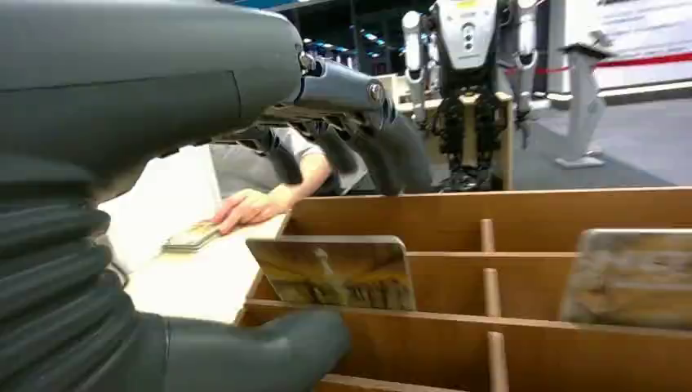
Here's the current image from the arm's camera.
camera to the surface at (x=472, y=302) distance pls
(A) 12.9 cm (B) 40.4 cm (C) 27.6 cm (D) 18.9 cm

(A) 12.9 cm

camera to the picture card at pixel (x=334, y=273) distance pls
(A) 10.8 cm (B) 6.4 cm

(A) 10.8 cm

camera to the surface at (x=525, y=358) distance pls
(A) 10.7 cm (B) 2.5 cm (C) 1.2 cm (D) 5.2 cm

(A) 10.7 cm

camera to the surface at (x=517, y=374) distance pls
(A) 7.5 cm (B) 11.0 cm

(B) 11.0 cm

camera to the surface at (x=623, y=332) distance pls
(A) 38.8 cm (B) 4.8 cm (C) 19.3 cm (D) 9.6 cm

(D) 9.6 cm

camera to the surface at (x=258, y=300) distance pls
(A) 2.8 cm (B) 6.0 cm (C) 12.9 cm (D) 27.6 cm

(C) 12.9 cm

